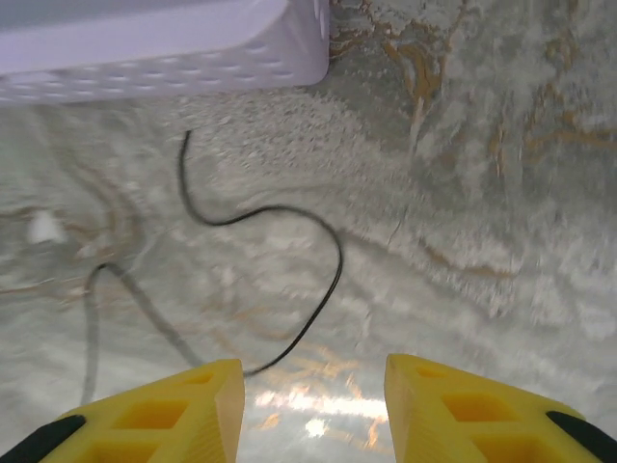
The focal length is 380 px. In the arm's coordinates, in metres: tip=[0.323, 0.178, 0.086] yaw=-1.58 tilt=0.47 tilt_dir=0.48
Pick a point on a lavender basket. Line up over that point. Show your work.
Lavender basket: at (145, 48)
Where the gripper would land: (350, 307)
Offset right in the image: about -0.035 m
Offset up in the image: about 0.078 m
Image right, in the arm's axes = (cos(yaw), sin(yaw)) = (cos(-1.58), sin(-1.58)) = (-0.009, -1.000)
Image up, in the arm's axes = (-sin(yaw), cos(yaw)) = (1.000, -0.009)
Move = offset right * image right + offset up * image up = -0.035 * (-0.009, -1.000) + 0.078 * (1.000, -0.009) = (0.078, 0.034) m
New position = tip + move = (0.323, 0.178) + (0.078, 0.034) = (0.401, 0.212) m
Length of the move = sqrt(0.078^2 + 0.034^2) = 0.085 m
Already lined up (within 0.02 m)? 0.085 >= 0.02, so no
